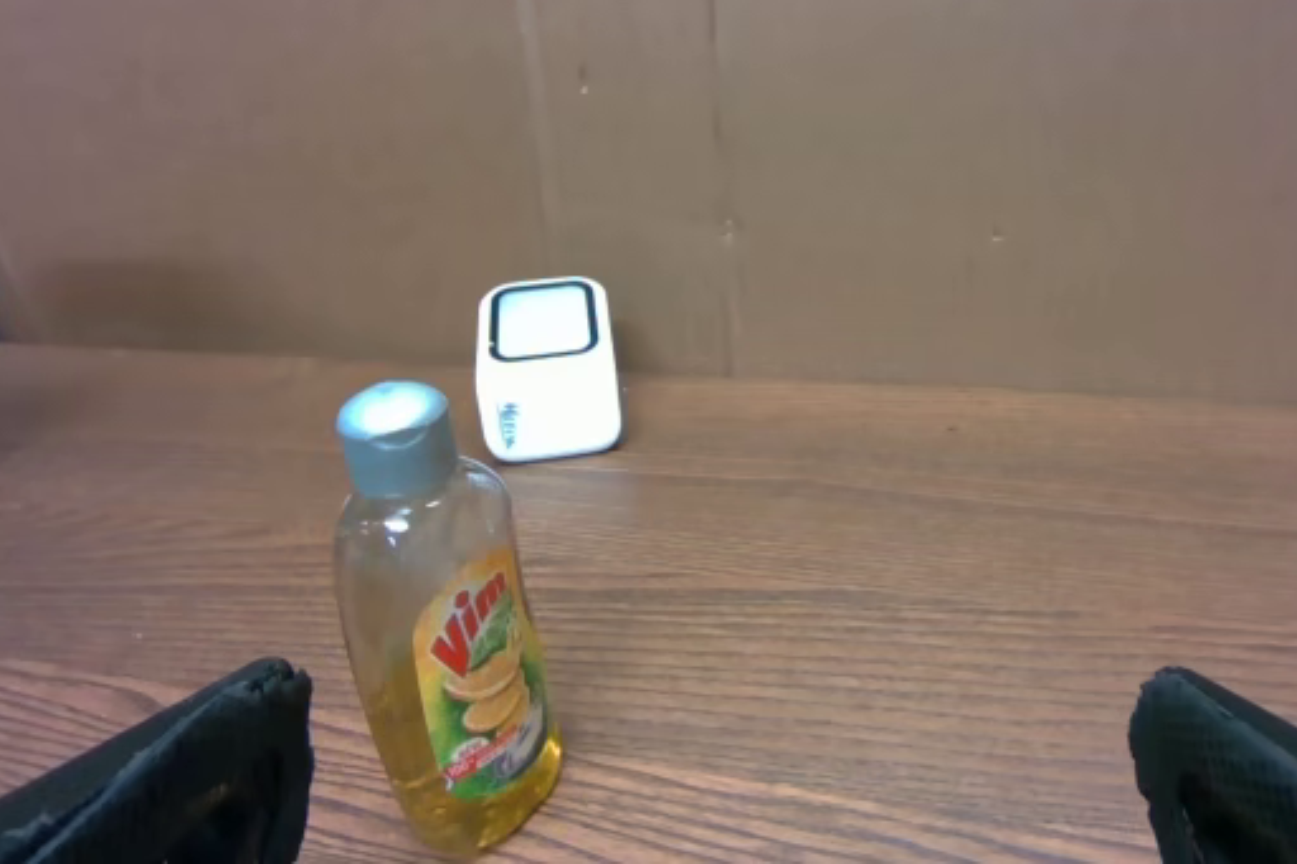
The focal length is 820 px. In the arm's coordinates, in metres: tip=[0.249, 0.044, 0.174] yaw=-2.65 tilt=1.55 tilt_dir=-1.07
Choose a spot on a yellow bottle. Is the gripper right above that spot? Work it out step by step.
Yellow bottle: at (447, 624)
Spot straight below the gripper: below the image
Gap right in the image ≈ -0.095 m
Gap up in the image ≈ 0.125 m
Image right, in the arm's axes = (cos(yaw), sin(yaw)) = (cos(-2.65), sin(-2.65)) = (-0.882, -0.472)
Image up, in the arm's axes = (-sin(yaw), cos(yaw)) = (0.472, -0.882)
Move = gap right × image right + gap up × image up = -0.095 × (-0.882, -0.472) + 0.125 × (0.472, -0.882) = (0.143, -0.065) m
Target = tip + move = (0.249, 0.044) + (0.143, -0.065) = (0.392, -0.021) m
Distance to move = √(0.143² + (-0.065)²) = 0.157 m
Lined up (within 0.02 m)? 0.157 ≥ 0.02, so no
